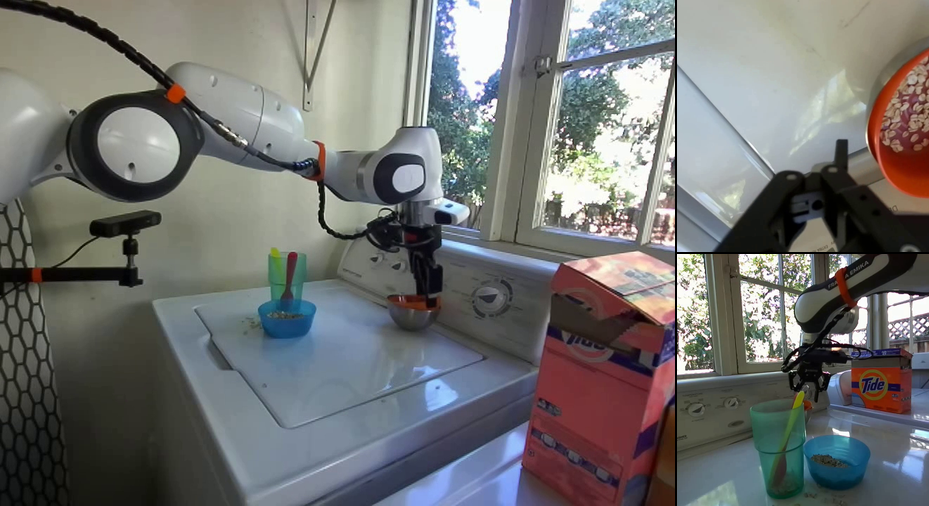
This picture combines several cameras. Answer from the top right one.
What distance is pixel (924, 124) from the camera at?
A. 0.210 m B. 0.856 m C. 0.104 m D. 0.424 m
A
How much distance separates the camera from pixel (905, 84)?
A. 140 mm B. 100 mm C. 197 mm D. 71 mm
C
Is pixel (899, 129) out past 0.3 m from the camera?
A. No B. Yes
A
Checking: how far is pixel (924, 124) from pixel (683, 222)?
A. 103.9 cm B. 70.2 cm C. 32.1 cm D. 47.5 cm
C
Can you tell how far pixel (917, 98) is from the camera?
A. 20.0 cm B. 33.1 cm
A
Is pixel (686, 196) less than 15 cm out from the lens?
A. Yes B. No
B
